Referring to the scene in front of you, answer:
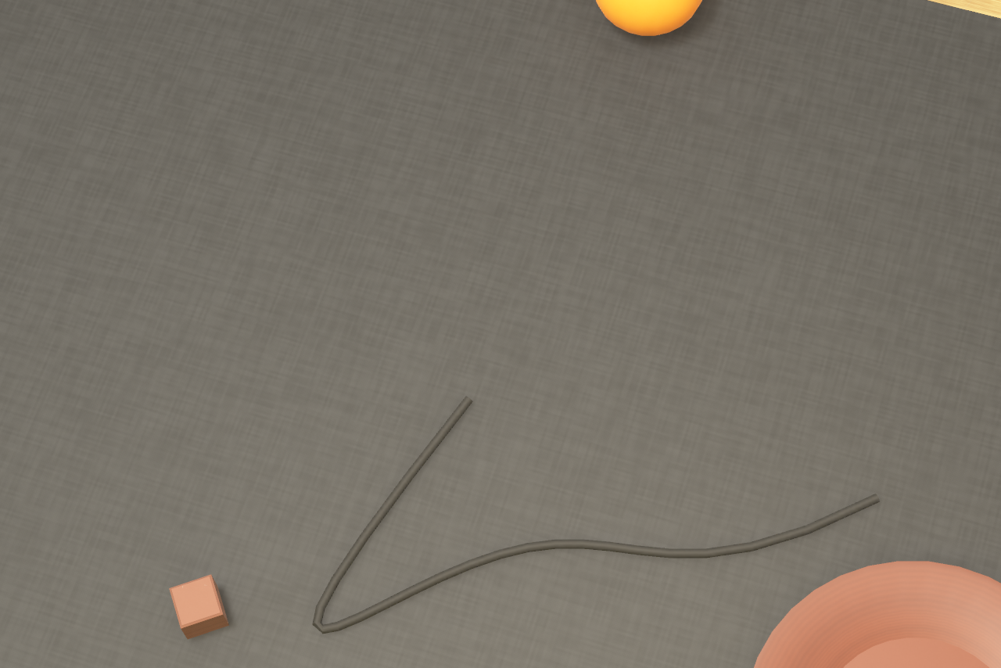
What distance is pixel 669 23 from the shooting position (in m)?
1.515

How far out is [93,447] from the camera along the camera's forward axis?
1448 millimetres

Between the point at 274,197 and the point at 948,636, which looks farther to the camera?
the point at 274,197

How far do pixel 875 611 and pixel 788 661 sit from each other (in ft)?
0.211

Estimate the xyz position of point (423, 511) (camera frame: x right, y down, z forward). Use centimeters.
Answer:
(-5.0, 11.5, 142.1)

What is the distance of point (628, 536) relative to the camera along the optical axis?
1409 millimetres

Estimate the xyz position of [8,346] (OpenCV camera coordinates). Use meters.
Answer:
(-0.332, 0.008, 1.479)

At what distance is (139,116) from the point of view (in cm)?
154.6

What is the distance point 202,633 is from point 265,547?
6.9cm

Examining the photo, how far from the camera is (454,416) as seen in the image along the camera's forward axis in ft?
4.725

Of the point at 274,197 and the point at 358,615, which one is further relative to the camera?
the point at 274,197

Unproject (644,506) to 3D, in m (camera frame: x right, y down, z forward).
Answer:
(0.093, 0.111, 1.416)

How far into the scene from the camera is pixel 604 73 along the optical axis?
1.545 m

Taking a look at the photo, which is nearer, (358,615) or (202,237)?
(358,615)

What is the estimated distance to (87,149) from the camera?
1.537 meters

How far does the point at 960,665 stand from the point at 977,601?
0.136 ft

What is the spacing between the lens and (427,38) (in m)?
1.562

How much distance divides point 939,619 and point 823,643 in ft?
0.244

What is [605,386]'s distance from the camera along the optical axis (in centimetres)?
145.1

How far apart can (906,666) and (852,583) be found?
0.060m

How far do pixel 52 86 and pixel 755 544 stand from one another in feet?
1.948
